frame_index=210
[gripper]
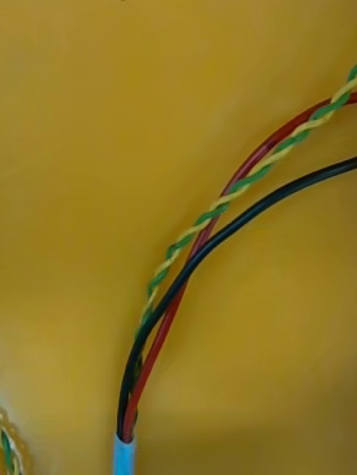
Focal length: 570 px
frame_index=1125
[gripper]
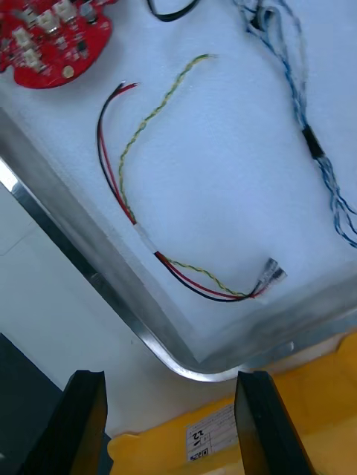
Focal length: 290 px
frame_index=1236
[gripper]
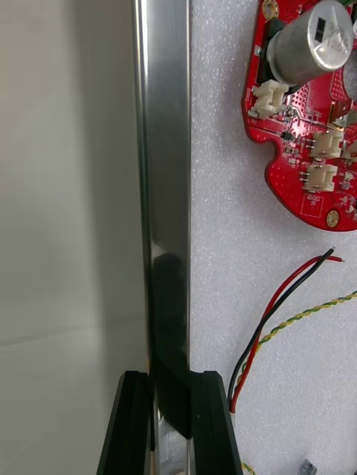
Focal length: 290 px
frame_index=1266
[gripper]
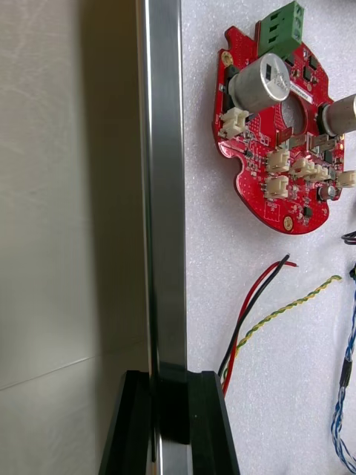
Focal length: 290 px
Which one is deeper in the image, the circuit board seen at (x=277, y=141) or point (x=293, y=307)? point (x=293, y=307)
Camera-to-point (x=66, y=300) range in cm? ~10.6 centimetres
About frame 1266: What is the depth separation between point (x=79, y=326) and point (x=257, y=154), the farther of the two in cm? ~2.3 centimetres
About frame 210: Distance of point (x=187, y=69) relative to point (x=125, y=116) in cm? ~1.3 centimetres
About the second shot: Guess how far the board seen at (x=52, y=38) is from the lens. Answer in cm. ~15.3 centimetres
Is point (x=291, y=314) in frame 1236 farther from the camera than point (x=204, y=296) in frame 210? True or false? true
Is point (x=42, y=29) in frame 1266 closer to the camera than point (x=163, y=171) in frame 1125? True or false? true
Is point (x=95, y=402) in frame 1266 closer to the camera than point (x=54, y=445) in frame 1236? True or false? true
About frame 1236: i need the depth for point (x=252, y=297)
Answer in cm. ~15.9 centimetres
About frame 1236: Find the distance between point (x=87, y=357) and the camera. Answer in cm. ~13.4 centimetres
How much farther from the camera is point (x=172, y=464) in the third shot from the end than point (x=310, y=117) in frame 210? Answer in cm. 12.8 centimetres
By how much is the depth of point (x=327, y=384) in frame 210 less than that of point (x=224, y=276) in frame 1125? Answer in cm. 8.5 centimetres
